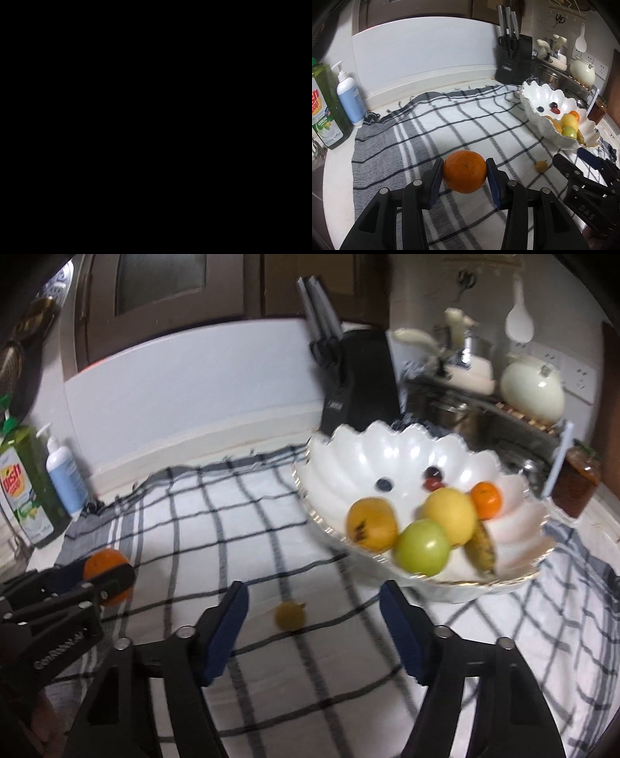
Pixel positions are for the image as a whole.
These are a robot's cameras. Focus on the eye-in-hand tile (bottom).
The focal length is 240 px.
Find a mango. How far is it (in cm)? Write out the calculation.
Location: (371, 524)
Edge pixels: (346, 513), (399, 534)
Apparent span = √((399 − 346)² + (534 − 513)²) = 57 px
Actual span ≈ 5.0 cm
Depth = focal length × actual span / apparent span = 240 × 5.0 / 57 = 21.1 cm
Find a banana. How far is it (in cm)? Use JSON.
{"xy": [483, 549], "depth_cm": 17.9}
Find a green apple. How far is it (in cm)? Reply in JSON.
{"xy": [422, 551], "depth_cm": 17.1}
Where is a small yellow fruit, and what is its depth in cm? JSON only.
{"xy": [289, 615], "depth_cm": 16.0}
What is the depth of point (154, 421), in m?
0.340
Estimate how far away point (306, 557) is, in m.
0.226
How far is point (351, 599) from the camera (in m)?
0.189
